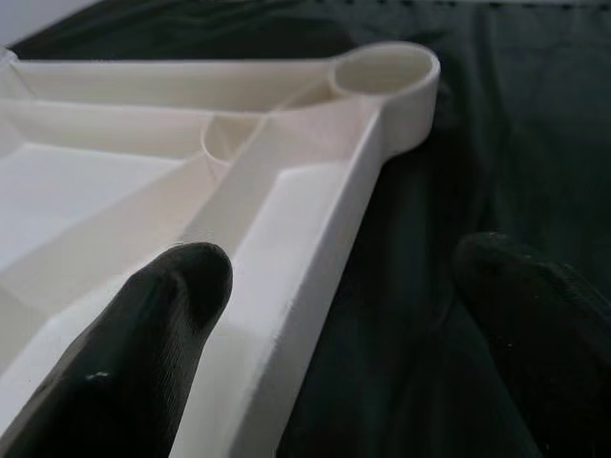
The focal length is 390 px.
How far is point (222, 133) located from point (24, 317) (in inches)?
4.86

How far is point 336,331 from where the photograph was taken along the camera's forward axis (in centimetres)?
14.6

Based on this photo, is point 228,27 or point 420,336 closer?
point 420,336

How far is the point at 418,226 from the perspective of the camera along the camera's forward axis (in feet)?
0.56

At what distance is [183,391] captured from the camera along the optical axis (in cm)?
7.6

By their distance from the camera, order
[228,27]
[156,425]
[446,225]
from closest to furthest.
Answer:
[156,425], [446,225], [228,27]

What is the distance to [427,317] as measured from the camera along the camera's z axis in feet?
0.47

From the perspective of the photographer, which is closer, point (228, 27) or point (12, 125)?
point (12, 125)

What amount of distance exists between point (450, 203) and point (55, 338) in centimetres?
18.0

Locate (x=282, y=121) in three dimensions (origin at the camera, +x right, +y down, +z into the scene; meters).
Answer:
(-0.014, -0.054, 0.196)

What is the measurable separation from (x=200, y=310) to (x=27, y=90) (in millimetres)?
274

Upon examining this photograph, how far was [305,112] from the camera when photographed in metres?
0.19

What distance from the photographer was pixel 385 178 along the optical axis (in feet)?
0.65

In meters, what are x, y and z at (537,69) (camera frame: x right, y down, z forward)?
(0.153, -0.108, 0.261)

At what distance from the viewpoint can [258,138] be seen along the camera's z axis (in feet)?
0.63

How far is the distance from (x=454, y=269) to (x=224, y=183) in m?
0.11

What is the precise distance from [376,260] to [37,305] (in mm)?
147

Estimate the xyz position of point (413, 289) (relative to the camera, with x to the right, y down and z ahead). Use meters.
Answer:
(0.041, 0.024, 0.152)

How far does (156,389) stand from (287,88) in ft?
0.58

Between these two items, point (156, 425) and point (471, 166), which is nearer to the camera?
point (156, 425)

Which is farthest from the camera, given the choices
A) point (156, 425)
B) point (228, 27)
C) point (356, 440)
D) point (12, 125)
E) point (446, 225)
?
point (228, 27)

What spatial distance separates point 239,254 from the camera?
171 mm

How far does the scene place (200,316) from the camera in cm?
8.5
